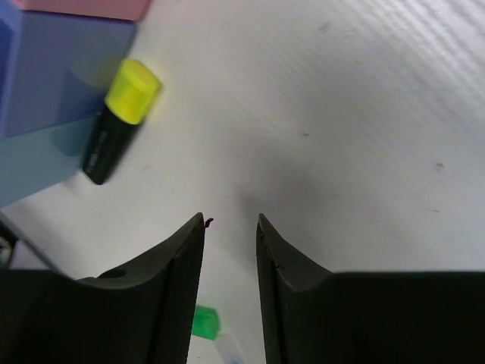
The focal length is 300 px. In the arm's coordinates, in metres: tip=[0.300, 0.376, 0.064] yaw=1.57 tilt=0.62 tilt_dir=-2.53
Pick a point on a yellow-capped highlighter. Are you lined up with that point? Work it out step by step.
Yellow-capped highlighter: pixel (135, 87)
Going straight down, the gripper lands at: (261, 185)
Offset right in the image ≈ -0.078 m
Offset up in the image ≈ 0.059 m
Image right, in the arm's axes = (cos(yaw), sin(yaw)) = (cos(1.57), sin(1.57)) = (0.001, 1.000)
Image up, in the arm's axes = (-sin(yaw), cos(yaw)) = (-1.000, 0.001)
Move = offset right * image right + offset up * image up = -0.078 * (0.001, 1.000) + 0.059 * (-1.000, 0.001) = (-0.059, -0.078) m
New position = tip + move = (0.300, 0.376) + (-0.059, -0.078) = (0.241, 0.298) m
Distance to move = sqrt((-0.059)^2 + (-0.078)^2) = 0.098 m
Lined up (within 0.02 m)? 0.098 >= 0.02, so no
